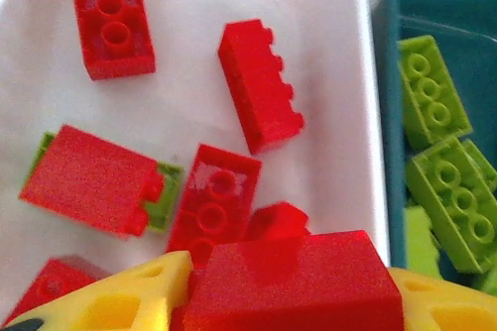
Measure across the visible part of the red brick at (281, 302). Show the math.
Physical size ≈ 3.4 cm
Opposite edges: (189, 302), (401, 302)
Size in the image = 401 − 189 = 212 px
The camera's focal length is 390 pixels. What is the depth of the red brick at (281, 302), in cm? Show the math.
Depth = focal length × physical size ÷ size in the image = 390 × 3.4 ÷ 212 = 6.3 cm
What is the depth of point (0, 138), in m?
0.167
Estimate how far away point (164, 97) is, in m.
0.207
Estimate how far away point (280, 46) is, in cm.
23.2
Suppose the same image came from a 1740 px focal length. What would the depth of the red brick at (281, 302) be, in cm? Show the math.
Depth = focal length × physical size ÷ size in the image = 1740 × 3.4 ÷ 212 = 27.9 cm
